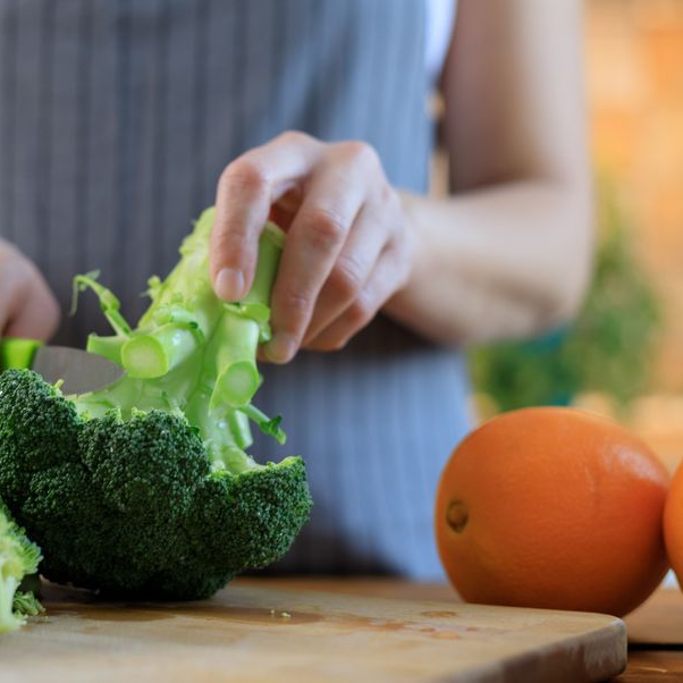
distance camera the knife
82.2 cm.

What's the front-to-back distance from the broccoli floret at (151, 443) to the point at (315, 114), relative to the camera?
33.0 cm.

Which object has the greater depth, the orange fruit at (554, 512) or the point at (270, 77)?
The point at (270, 77).

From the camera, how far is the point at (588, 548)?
75.0 cm.

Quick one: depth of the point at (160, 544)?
73.7 cm.

